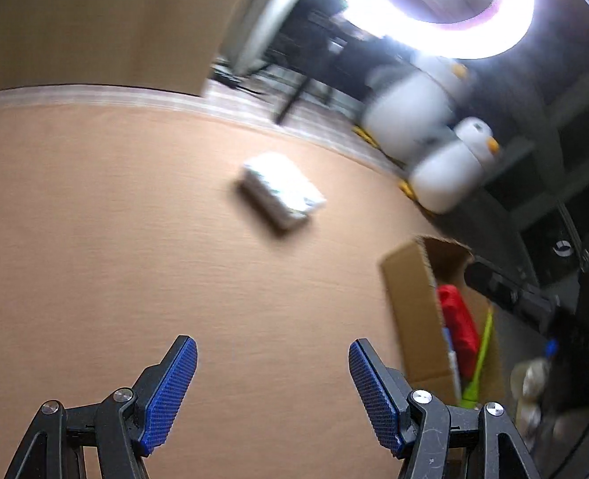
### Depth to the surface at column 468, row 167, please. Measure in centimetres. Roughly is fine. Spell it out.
Thirty-eight centimetres

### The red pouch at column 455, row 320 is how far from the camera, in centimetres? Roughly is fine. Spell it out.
Twenty-seven centimetres

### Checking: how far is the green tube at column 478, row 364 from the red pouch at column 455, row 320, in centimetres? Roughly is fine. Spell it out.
Seven centimetres

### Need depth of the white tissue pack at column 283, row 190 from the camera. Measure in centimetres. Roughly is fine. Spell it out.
Twenty-five centimetres

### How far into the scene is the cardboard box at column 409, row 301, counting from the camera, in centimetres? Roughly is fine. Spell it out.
Twenty-seven centimetres

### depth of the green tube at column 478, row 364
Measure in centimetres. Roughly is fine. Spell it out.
Twenty-five centimetres

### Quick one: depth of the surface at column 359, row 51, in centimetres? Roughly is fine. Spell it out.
Forty-three centimetres

